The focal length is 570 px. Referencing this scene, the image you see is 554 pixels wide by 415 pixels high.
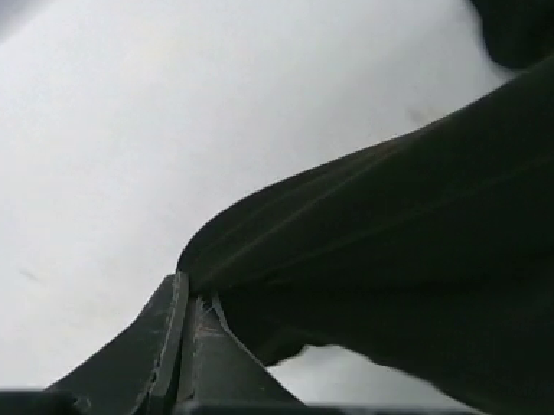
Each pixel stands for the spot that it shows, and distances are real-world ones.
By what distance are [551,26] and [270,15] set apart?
0.550 ft

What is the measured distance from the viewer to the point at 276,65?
0.38m

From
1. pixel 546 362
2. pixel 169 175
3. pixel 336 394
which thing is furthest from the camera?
pixel 169 175

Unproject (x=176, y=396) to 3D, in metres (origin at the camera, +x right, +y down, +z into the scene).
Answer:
(-0.014, 0.026, 0.076)

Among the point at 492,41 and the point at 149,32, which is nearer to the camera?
the point at 492,41

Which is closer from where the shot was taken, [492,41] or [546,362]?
[546,362]

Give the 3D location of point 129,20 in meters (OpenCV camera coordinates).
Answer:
(-0.109, -0.137, 0.411)

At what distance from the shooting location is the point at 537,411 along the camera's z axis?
0.944 ft

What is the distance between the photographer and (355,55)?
1.222 ft

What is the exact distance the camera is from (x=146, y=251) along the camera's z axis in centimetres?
37.8

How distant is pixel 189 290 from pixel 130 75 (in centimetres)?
30.7

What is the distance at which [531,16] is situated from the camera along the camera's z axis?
336mm

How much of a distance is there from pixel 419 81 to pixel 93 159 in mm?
225

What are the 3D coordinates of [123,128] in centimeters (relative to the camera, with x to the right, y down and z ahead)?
(-11.0, -5.6, 39.7)

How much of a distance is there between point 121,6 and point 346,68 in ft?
0.57

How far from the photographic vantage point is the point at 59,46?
1.379ft

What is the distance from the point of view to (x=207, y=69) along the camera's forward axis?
39.2 cm

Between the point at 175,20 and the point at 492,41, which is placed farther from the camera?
the point at 175,20

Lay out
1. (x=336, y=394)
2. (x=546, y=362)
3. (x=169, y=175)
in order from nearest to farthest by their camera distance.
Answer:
(x=546, y=362), (x=336, y=394), (x=169, y=175)

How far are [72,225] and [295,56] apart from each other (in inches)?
7.60

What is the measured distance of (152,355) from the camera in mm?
91

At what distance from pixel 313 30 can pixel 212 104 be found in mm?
81

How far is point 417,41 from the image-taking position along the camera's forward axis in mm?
366
